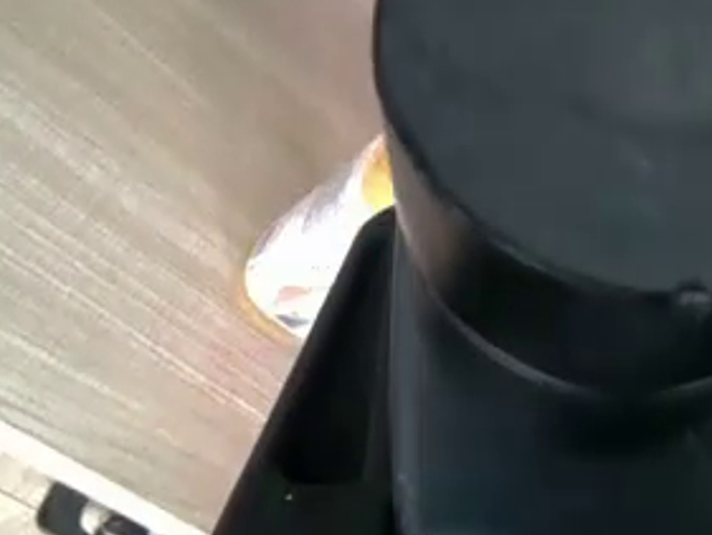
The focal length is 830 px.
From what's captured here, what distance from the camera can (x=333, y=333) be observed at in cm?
9.9

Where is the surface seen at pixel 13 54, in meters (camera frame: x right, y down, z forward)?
(-0.161, -0.101, 0.414)

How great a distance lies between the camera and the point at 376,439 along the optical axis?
86 mm

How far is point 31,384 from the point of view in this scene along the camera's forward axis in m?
0.360

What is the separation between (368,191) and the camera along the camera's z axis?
0.340 meters

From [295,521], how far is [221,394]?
1.113ft

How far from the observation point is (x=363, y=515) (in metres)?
0.080

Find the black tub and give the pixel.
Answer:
[662, 49]

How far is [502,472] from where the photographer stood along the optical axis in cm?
7.0

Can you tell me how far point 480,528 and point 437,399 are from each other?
12 millimetres

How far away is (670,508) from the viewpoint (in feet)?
0.221

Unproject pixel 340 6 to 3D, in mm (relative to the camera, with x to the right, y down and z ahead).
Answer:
(-10, -181, 575)

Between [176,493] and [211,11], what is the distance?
28.5 centimetres

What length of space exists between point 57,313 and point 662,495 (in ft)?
1.144

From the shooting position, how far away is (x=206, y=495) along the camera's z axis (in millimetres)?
385
